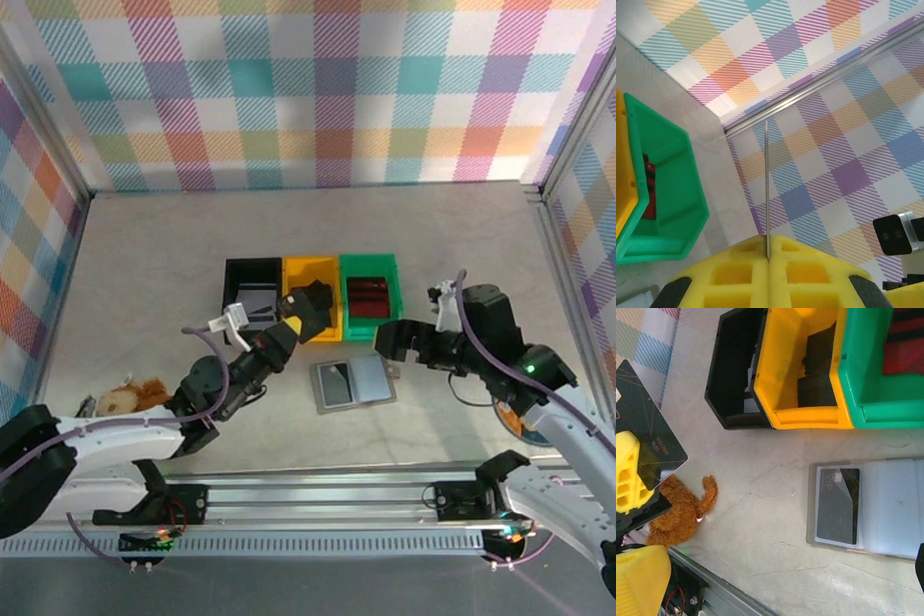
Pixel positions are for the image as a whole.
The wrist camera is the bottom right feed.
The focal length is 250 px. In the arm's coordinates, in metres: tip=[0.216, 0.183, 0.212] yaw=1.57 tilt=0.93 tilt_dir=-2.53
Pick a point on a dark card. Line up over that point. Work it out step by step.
Dark card: at (838, 505)
Spot straight below the gripper: (916, 538)
Gap right in the picture ~ -0.082 m
Gap up in the picture ~ 0.036 m
Picture right, in the arm's axes = (cos(yaw), sin(yaw)) = (cos(1.57), sin(1.57)) = (0.001, 1.000)
Picture up, in the arm's axes = (-sin(yaw), cos(yaw)) = (-1.000, 0.001)
Move = gap right * picture right + gap up * picture up = -0.082 * (0.001, 1.000) + 0.036 * (-1.000, 0.001) = (-0.036, -0.082) m
New position = tip + move = (0.216, 0.183) + (-0.036, -0.082) = (0.180, 0.101) m
Distance to move = sqrt((-0.036)**2 + (-0.082)**2) = 0.090 m
Lined up already (within 0.02 m)? 0.090 >= 0.02, so no
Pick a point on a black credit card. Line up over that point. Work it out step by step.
Black credit card: at (641, 430)
Spot straight below the gripper: (916, 538)
Gap right in the picture ~ -0.133 m
Gap up in the picture ~ 0.082 m
Picture right, in the arm's axes = (cos(yaw), sin(yaw)) = (cos(1.57), sin(1.57)) = (0.001, 1.000)
Picture up, in the arm's axes = (-sin(yaw), cos(yaw)) = (-1.000, 0.001)
Move = gap right * picture right + gap up * picture up = -0.133 * (0.001, 1.000) + 0.082 * (-1.000, 0.001) = (-0.082, -0.133) m
New position = tip + move = (0.216, 0.183) + (-0.082, -0.133) = (0.134, 0.050) m
Distance to move = sqrt((-0.082)**2 + (-0.133)**2) = 0.156 m
Lined up already (within 0.02 m)? 0.156 >= 0.02, so no
